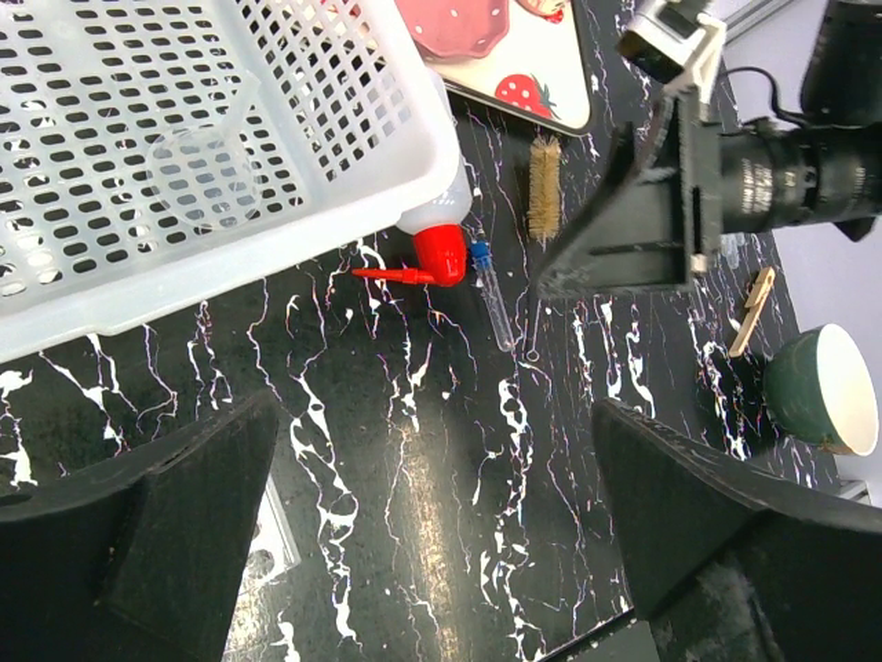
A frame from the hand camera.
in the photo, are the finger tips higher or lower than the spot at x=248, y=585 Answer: higher
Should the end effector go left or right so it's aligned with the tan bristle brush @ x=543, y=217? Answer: right
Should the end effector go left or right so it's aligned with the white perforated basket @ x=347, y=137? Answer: left
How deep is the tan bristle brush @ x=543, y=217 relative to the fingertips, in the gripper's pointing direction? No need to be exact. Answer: 30 cm
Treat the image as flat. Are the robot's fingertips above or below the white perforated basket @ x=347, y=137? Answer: below
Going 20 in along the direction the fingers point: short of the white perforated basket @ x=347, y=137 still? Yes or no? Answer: no
